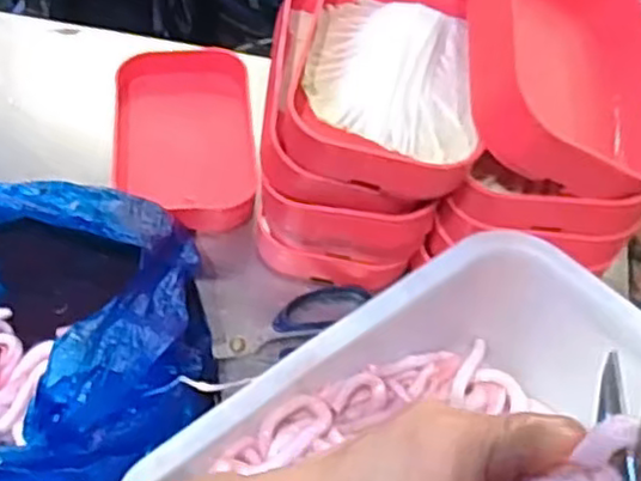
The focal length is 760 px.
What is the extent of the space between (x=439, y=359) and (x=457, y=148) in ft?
0.500

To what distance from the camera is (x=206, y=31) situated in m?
1.573

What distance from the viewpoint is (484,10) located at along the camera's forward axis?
1.707ft

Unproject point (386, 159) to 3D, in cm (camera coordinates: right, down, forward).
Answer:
(3.7, -4.9, 49.3)

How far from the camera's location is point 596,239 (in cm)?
54.1

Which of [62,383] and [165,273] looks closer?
[62,383]

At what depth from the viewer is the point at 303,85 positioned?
0.527 m

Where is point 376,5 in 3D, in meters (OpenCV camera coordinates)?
(0.035, -0.170, 0.583)

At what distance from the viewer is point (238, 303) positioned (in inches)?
23.79

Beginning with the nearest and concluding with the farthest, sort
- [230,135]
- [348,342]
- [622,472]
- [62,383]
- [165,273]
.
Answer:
[622,472]
[62,383]
[348,342]
[165,273]
[230,135]

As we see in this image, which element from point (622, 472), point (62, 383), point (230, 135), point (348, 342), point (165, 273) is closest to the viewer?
point (622, 472)

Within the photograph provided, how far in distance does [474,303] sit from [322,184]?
142 mm

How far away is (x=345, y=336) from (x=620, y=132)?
22.6cm

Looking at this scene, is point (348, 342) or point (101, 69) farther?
point (101, 69)

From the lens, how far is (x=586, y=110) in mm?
562

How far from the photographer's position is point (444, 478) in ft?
0.869

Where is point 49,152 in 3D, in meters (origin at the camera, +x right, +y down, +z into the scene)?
(-0.265, -0.088, 0.711)

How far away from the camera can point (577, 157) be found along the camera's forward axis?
1.572 feet

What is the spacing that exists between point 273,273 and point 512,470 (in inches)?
14.94

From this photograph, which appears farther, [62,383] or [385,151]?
[385,151]

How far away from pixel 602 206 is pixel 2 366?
1.354ft

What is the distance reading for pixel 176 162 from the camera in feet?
2.168

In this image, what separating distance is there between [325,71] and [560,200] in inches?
6.70
